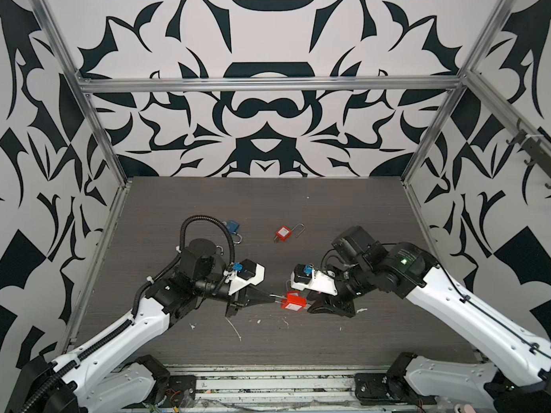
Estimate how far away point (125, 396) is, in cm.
57.5
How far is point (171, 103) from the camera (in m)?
1.033
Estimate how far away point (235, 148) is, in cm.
118.7
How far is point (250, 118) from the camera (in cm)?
108.5
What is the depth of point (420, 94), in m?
1.016
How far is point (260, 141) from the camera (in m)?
1.161
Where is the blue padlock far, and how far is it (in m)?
(231, 226), 1.078 m
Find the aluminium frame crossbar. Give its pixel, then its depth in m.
(446, 84), 0.981 m
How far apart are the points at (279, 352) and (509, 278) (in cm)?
62.0
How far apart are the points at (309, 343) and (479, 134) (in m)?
0.802
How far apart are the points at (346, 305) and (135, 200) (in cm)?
96.2
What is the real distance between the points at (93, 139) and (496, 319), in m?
1.205
